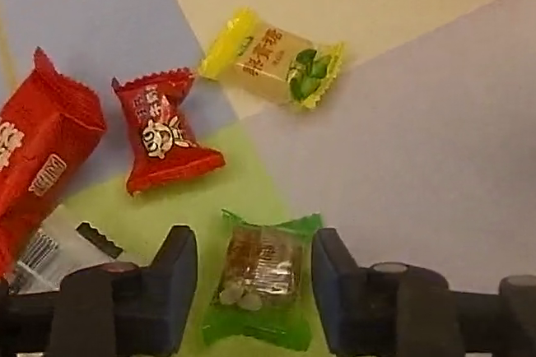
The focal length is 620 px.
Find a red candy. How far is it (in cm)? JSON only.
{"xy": [170, 155], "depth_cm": 18.6}
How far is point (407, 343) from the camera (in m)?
0.08
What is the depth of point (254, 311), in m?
0.14
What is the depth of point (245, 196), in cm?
19.2
